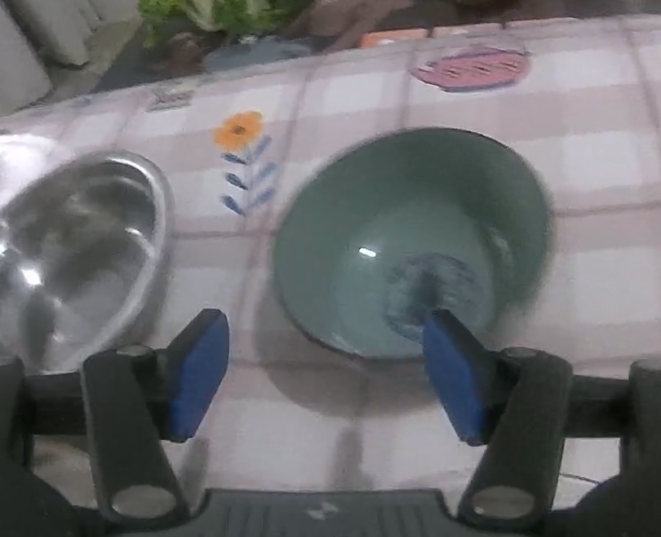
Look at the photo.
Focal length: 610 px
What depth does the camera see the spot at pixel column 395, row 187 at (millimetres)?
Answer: Approximately 280 mm.
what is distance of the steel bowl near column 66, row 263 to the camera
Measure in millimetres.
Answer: Approximately 363 mm.
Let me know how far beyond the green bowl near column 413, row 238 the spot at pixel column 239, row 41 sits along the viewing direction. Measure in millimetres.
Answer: Approximately 291 mm.
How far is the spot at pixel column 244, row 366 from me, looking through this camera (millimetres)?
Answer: Approximately 299 mm.
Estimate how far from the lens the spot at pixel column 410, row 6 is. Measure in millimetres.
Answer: Approximately 521 mm.
